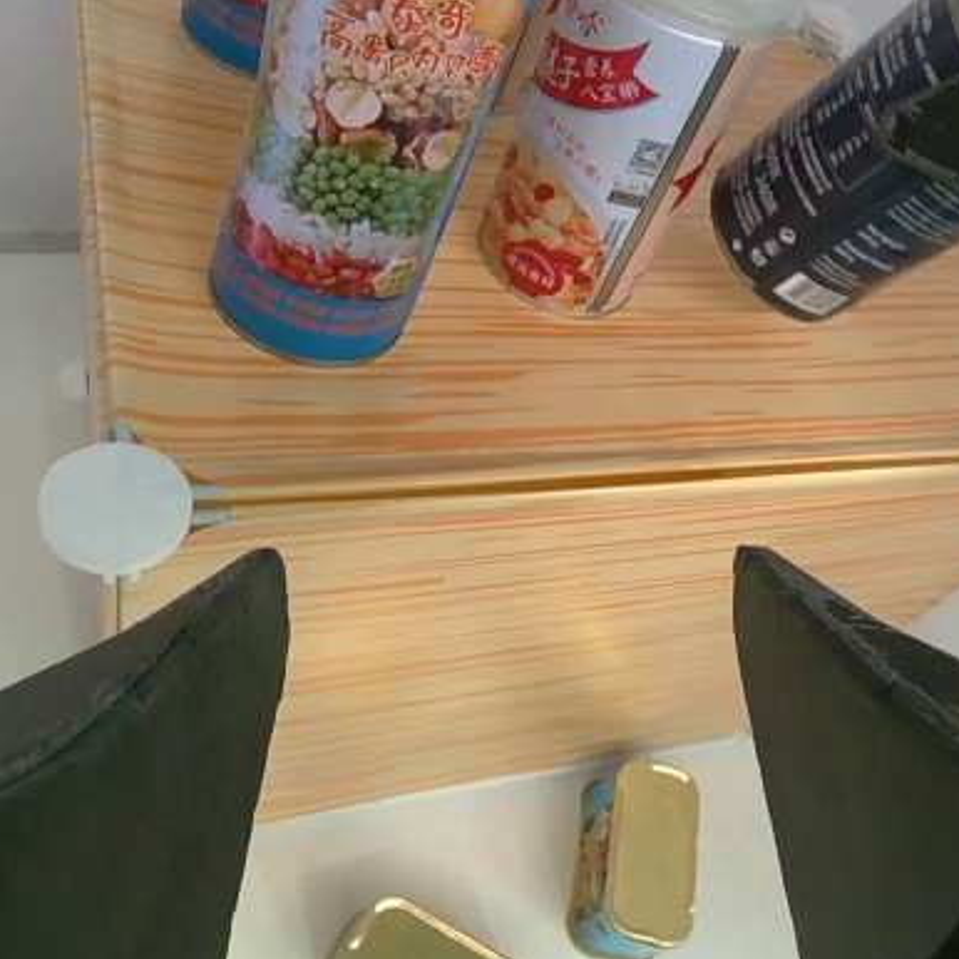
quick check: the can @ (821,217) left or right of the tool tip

right

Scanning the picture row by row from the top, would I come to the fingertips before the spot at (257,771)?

yes

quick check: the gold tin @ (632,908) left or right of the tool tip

right

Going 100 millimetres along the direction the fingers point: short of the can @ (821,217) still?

yes

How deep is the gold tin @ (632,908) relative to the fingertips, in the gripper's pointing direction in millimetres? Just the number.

57

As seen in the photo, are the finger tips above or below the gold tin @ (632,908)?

above

